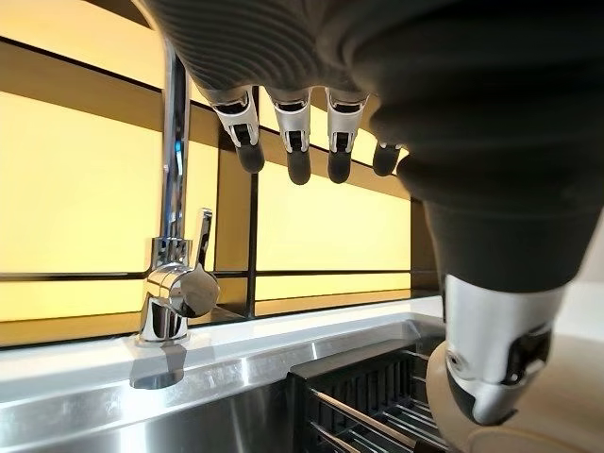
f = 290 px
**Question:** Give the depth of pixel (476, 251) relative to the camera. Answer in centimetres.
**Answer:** 8.5 cm or so.

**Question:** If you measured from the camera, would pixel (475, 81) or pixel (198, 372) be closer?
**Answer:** It looks like pixel (475, 81) is nearer.

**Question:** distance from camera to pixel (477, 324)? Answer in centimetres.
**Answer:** 10.0 cm.

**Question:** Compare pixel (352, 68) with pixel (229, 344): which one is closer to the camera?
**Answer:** It's pixel (352, 68).

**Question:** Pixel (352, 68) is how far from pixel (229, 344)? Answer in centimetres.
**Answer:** Approximately 35.7 cm.

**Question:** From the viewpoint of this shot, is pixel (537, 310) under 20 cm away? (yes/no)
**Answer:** Yes.

